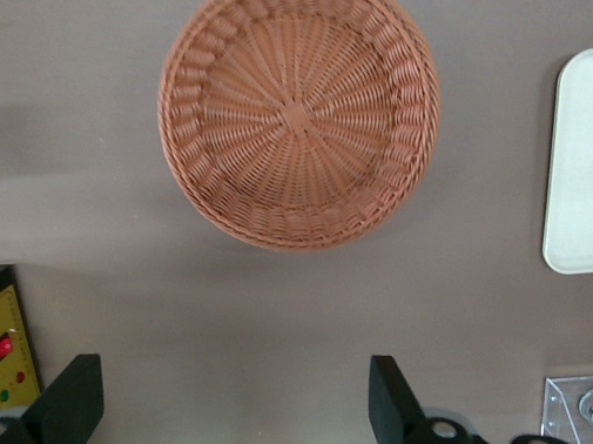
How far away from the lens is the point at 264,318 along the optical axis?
1.975ft

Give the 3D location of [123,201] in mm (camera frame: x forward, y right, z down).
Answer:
(550, -213, -25)

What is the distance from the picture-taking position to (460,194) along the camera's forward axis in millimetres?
561

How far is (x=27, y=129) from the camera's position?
20.47 inches

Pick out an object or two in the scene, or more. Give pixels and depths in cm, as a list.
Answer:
- empty basket [300, 105]: 51.0 cm

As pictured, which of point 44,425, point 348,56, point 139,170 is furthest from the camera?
point 139,170

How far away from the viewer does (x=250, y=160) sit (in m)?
0.529

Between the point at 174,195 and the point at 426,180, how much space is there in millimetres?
306

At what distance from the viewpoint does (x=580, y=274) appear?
1.956 feet

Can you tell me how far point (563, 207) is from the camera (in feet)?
1.868

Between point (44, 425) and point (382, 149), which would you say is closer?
point (44, 425)

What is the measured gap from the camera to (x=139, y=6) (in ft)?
1.596

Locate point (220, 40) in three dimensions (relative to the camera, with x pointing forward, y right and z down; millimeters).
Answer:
(477, -81, -193)

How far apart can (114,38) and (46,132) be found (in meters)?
0.139

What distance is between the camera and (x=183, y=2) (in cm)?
48.7

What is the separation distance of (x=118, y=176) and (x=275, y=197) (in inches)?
7.59

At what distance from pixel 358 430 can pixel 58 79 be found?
607 mm

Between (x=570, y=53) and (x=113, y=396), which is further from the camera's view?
(x=113, y=396)
